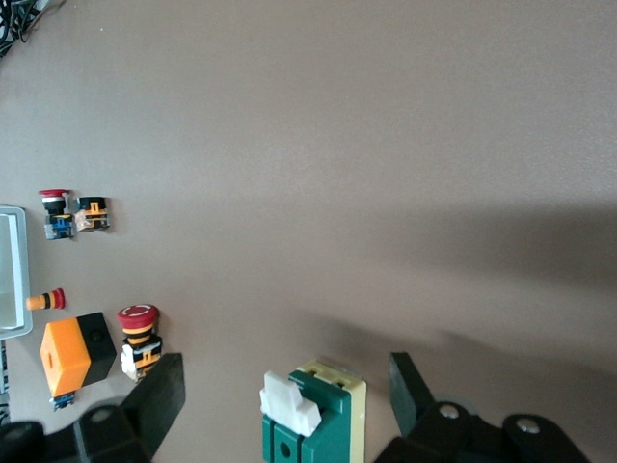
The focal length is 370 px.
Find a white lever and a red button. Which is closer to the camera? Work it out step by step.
White lever: at (290, 403), depth ≈ 19.6 cm
Red button: at (141, 338), depth ≈ 39.2 cm
Comparison: 19.6 < 39.2
Closer to the camera: white lever
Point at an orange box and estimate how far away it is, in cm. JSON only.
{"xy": [72, 352], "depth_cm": 47.0}
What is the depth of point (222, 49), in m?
0.297
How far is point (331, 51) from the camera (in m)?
0.225
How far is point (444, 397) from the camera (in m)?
0.192
